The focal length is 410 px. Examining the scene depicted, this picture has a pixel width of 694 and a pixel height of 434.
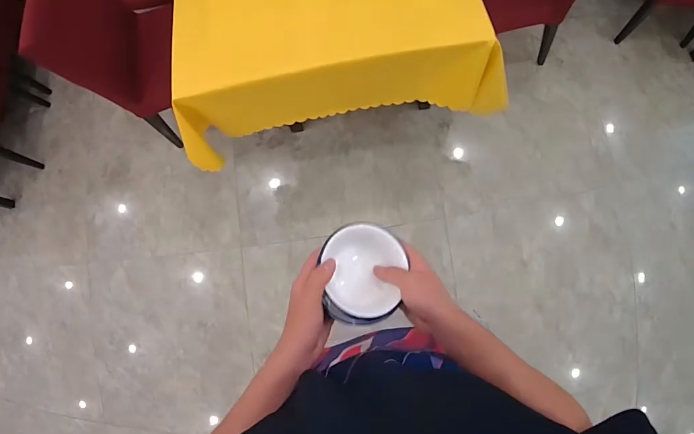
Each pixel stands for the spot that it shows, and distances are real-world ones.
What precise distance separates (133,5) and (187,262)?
3.474 ft

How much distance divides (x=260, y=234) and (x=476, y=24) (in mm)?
1129

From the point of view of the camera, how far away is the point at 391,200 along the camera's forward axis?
5.199 feet

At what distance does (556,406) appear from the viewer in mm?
394

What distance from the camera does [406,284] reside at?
49.2 cm

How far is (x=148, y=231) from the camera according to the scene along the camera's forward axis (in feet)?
5.36

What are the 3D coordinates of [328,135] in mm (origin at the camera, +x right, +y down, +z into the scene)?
(-74, -327, 1637)

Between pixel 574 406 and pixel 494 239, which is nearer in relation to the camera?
pixel 574 406

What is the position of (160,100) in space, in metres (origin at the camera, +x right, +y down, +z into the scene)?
(-0.669, -0.419, 1.346)

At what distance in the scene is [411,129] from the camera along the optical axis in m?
1.59

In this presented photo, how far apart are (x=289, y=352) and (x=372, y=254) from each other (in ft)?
0.53

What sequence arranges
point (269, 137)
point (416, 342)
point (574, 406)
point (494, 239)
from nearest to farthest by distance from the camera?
point (574, 406) < point (416, 342) < point (494, 239) < point (269, 137)

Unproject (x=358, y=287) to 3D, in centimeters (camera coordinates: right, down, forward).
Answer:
(1.6, 8.9, 51.9)

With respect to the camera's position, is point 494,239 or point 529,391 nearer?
point 529,391

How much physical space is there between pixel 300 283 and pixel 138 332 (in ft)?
4.63

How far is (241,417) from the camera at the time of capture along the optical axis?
429 mm

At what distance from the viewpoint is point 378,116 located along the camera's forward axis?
1.62 metres

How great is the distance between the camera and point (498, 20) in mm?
1013

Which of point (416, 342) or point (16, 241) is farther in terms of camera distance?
point (16, 241)

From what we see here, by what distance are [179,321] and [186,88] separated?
3.355 ft

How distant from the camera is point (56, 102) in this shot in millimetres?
1814

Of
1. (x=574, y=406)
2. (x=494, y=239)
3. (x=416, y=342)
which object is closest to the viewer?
(x=574, y=406)

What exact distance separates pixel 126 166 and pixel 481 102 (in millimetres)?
1534
